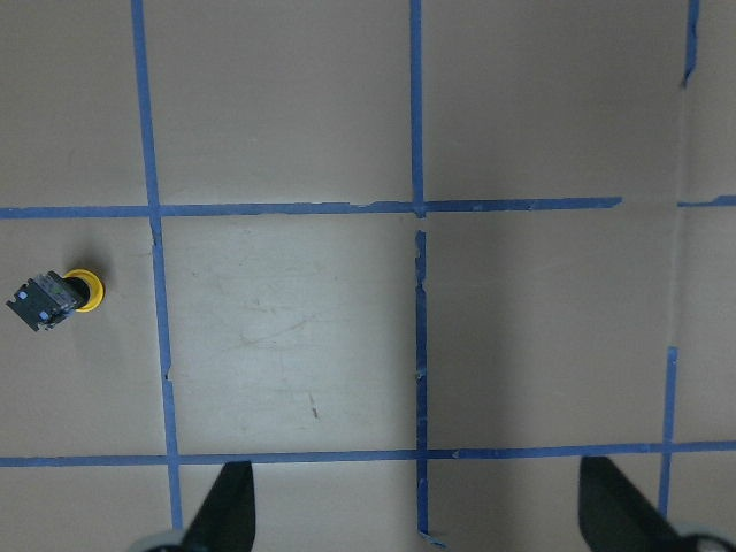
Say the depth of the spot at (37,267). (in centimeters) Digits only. 48.7
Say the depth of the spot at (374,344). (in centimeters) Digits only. 50.2
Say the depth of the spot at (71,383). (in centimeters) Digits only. 50.3
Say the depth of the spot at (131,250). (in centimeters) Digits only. 48.6
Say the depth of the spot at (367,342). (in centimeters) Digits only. 50.2
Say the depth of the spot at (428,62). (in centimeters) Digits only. 46.6
